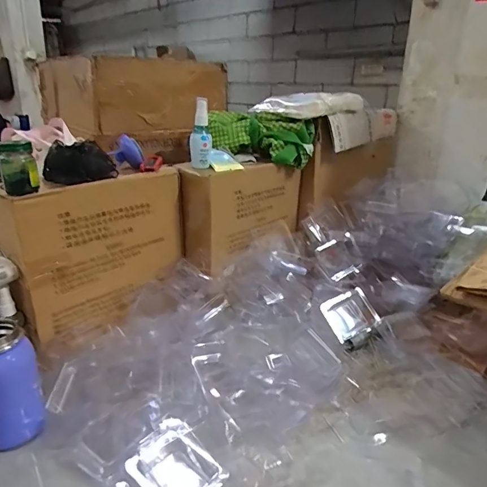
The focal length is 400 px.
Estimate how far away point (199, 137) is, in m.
0.693
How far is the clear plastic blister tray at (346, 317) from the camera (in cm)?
70.0
